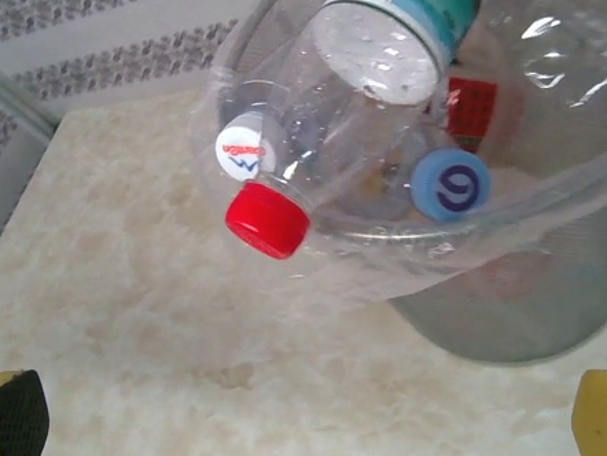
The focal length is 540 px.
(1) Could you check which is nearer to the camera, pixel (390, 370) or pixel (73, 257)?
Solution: Pixel (390, 370).
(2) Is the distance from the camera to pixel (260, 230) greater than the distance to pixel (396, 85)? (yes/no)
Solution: No.
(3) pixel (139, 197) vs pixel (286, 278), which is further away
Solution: Pixel (139, 197).
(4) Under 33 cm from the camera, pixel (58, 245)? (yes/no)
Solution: No.
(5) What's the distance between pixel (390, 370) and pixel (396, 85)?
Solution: 32.0 cm.
